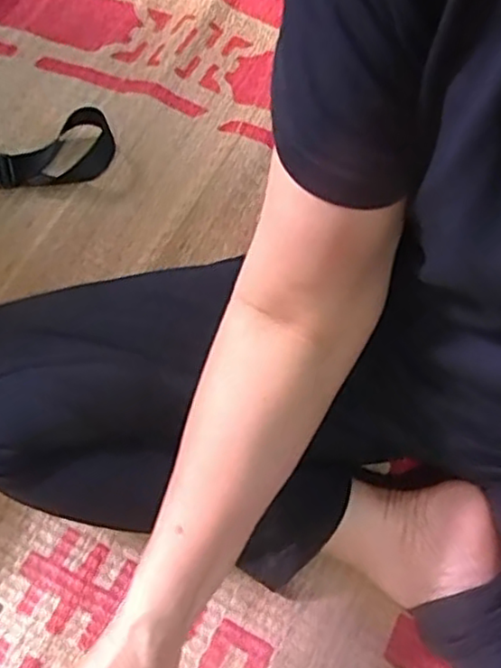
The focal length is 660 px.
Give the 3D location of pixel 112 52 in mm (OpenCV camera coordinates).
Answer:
(-149, -297, 723)

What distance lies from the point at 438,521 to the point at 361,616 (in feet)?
0.33

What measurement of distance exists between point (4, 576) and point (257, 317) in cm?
29.6

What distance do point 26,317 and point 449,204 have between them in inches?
12.08

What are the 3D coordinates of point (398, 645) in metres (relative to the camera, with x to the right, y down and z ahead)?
(0.110, 0.234, 0.479)

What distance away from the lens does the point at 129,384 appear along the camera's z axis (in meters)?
0.43

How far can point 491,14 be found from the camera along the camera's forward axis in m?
0.20

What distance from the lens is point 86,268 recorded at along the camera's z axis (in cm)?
61.2

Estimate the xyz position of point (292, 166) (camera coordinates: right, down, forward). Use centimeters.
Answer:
(1.7, -7.0, 28.7)

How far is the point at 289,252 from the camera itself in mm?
323

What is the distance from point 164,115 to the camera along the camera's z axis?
69.0 centimetres

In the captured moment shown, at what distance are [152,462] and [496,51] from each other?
315 millimetres

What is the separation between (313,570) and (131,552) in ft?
0.47

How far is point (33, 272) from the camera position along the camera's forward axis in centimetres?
59.9

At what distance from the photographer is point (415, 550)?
461 mm

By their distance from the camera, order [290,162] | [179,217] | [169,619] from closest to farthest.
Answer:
1. [290,162]
2. [169,619]
3. [179,217]

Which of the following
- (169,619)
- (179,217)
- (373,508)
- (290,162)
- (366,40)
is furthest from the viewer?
(179,217)

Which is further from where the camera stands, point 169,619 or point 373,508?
point 373,508

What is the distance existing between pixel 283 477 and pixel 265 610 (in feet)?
0.52

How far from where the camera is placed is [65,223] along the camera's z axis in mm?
626

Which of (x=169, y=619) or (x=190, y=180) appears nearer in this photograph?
(x=169, y=619)

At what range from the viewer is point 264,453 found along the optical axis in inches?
14.61
